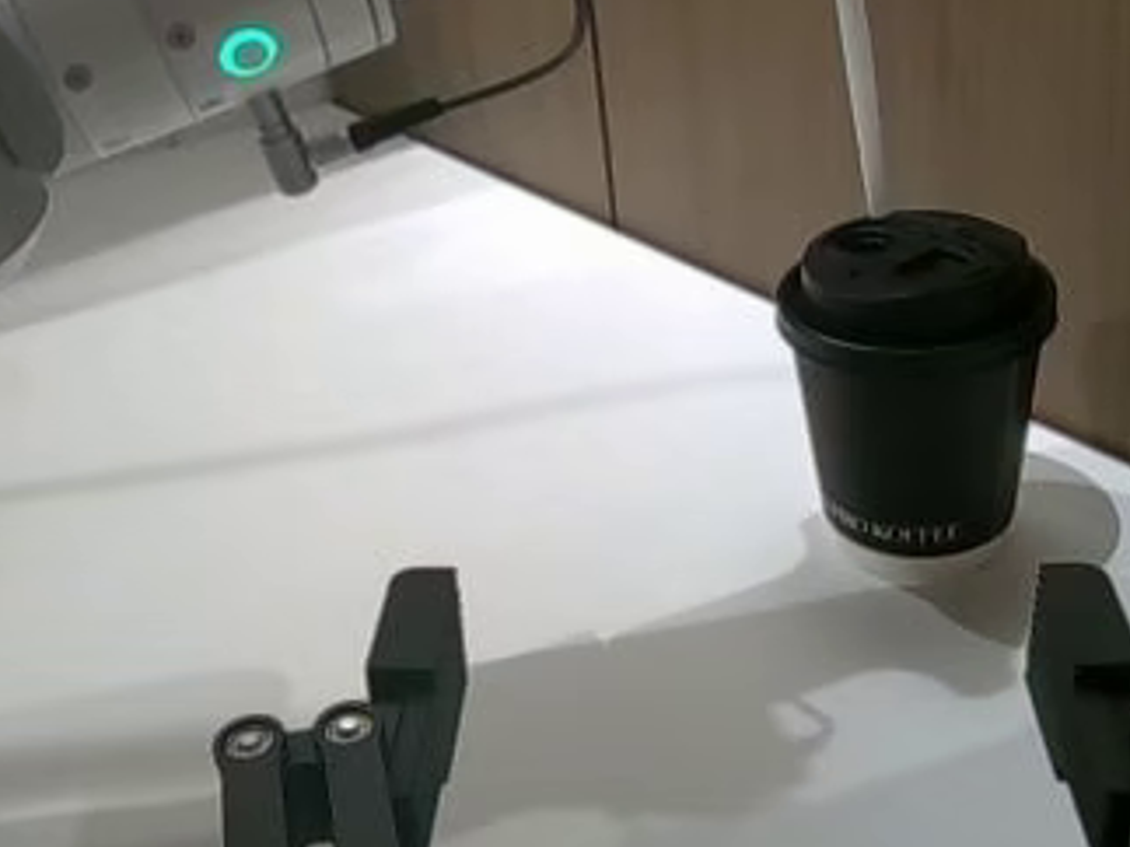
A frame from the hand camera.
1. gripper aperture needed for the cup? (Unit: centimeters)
7.2
